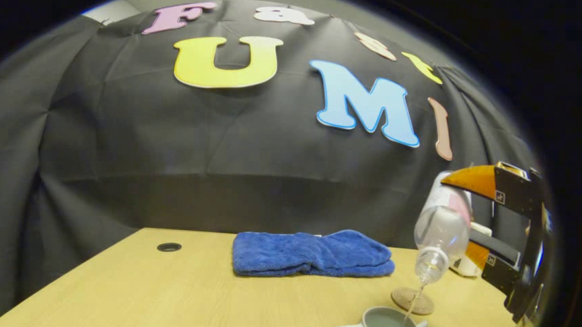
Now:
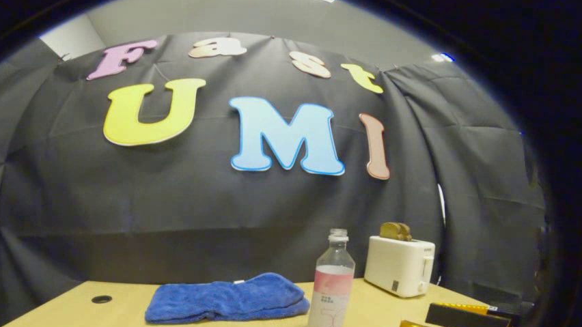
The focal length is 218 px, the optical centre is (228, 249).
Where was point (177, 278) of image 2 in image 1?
[254, 226]
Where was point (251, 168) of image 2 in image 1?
[336, 125]
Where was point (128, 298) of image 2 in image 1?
[202, 246]
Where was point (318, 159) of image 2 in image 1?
[397, 129]
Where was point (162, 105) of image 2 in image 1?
[240, 56]
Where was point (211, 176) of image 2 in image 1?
[295, 126]
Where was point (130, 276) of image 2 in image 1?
[198, 222]
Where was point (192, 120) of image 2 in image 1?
[276, 71]
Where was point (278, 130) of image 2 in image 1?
[360, 95]
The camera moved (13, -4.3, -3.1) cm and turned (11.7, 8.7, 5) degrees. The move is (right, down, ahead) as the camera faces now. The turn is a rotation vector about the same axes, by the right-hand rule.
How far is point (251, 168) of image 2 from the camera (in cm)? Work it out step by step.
In image 1: (336, 125)
Lens distortion: too large to triangulate
Depth ~ 62.5 cm
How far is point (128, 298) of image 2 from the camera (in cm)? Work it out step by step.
In image 1: (202, 246)
Lens distortion: too large to triangulate
Depth ~ 55.0 cm
